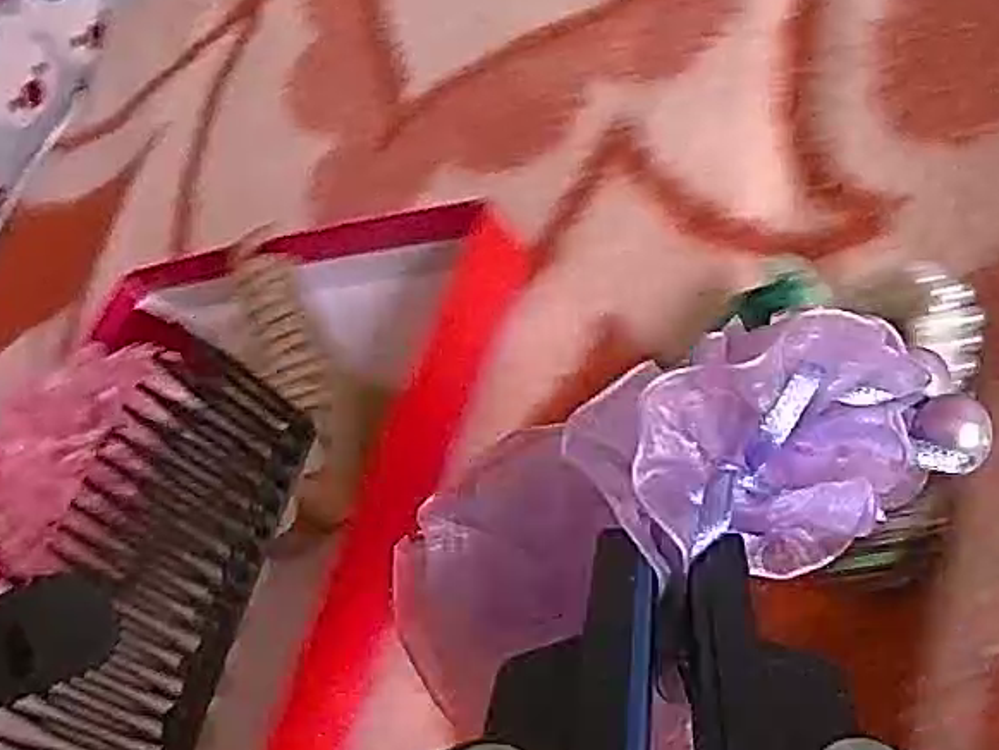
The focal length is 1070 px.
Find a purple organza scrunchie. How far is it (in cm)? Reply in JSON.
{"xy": [783, 439], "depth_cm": 13.8}
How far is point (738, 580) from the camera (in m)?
0.11
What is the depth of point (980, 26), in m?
0.31
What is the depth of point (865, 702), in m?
0.21
